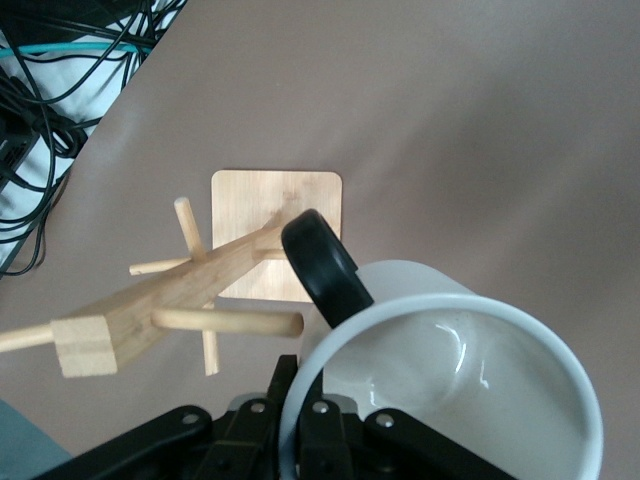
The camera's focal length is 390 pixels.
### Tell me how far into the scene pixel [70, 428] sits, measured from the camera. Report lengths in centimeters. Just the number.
56.7

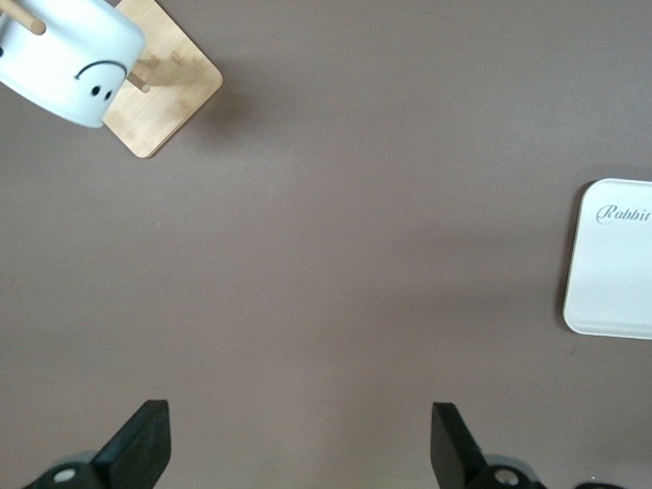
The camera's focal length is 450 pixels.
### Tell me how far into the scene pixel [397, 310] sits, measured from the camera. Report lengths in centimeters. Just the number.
63.6

